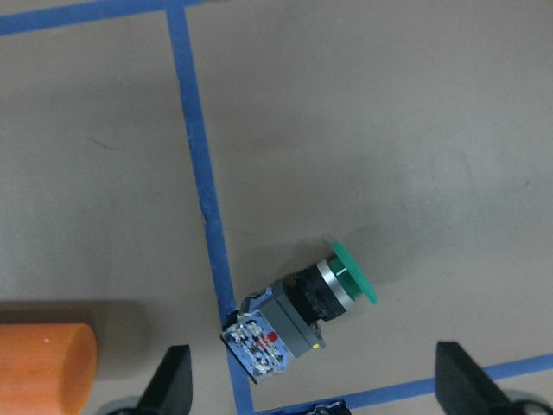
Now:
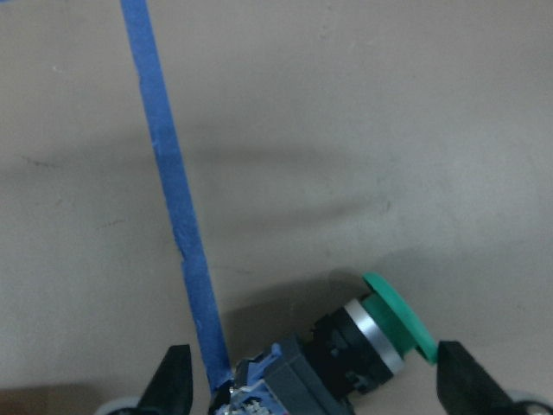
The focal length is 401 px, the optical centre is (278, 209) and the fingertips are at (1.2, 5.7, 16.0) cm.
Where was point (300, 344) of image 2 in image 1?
[285, 288]
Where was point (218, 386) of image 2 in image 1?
[228, 313]
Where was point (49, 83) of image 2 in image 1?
[114, 87]
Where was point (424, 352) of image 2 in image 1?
[368, 298]
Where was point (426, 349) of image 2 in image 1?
[369, 296]
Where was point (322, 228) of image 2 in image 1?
[306, 208]
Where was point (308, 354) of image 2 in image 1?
[290, 295]
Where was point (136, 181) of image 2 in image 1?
[175, 164]
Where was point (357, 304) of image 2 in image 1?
[325, 263]
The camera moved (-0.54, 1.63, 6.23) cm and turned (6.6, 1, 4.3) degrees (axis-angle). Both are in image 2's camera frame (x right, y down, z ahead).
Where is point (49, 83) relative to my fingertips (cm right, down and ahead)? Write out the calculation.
Same point in image 1: (114, 87)
Lens distortion: small
With the camera's turn undone = (114, 87) rotated by (-6.6, -1, -4.3) degrees = (103, 148)
Shift in y = 148 − 83 = 65 px
Pixels from centre = 148 − 209 = -61 px
Depth = (focal length × move down − pixels from centre × move ahead) ÷ shift = (401 × 1.63 − (-61) × 6.23) ÷ 65 = (653.63 − (-380.03)) ÷ 65 = 1033.66 ÷ 65 = 15.9 cm
Right of the camera = (x − centre x) × depth ÷ focal length = (49 − 278) × 15.9 ÷ 401 = -9.1 cm
Down from the camera = (y − centre y) × depth ÷ focal length = (83 − 209) × 15.9 ÷ 401 = -5.0 cm
From the fingertips = (right, down, depth) − fingertips = (-9.1, -5.0, 15.9) − (1.2, 5.7, 16.0) = (-10.3, -10.7, -0.1) cm
Between the fingers? no
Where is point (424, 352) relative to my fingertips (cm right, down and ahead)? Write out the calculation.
Same point in image 1: (368, 298)
Lens distortion: small
With the camera's turn undone = (368, 298) rotated by (-6.6, -1, -4.3) degrees = (372, 340)
Shift in x = 372 − 424 = -52 px
Pixels from centre = 372 − 278 = 94 px
Depth = (focal length × move right − pixels from centre × move ahead) ÷ shift = (401 × (-0.54) − 94 × 6.23) ÷ (-52) = (-216.54 − 585.62) ÷ (-52) = -802.16 ÷ (-52) = 15.4 cm
Right of the camera = (x − centre x) × depth ÷ focal length = (424 − 278) × 15.4 ÷ 401 = 5.6 cm
Down from the camera = (y − centre y) × depth ÷ focal length = (352 − 209) × 15.4 ÷ 401 = 5.5 cm
From the fingertips = (right, down, depth) − fingertips = (5.6, 5.5, 15.4) − (1.2, 5.7, 16.0) = (4.4, -0.2, -0.6) cm
Between the fingers? maybe
